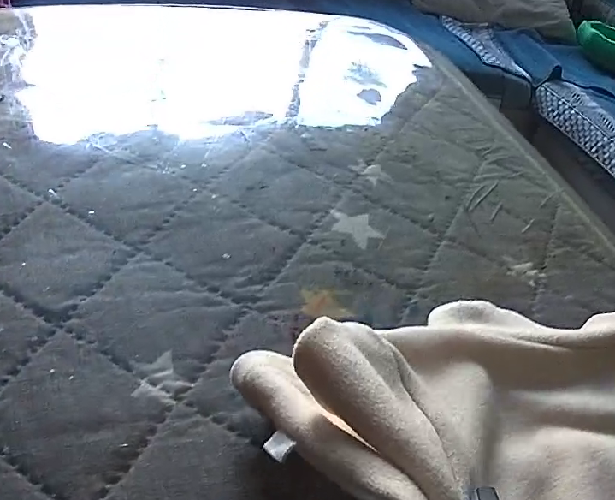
How far away does the spot at pixel (381, 220) sit from the point where this was shot? Report lengths in cm. No need to be exact. Leave out the unit. -> 32
Tell me the distance from the camera to the spot at pixel (461, 48). Report lengths in cm. No need to be exact. Leave out the unit. -> 156
Along the viewing direction, how far away is the spot at pixel (613, 29)? Report lengths in cm. No need to be exact. Leave out the unit. -> 182
How far off is the spot at pixel (102, 75) from whoever took this picture? Report lengths in cm. No need to be exact. Leave out the unit. -> 37
how far between the spot at pixel (102, 75) and the spot at pixel (381, 220)
Report lengths in cm. No need to be exact. Leave out the unit. -> 20
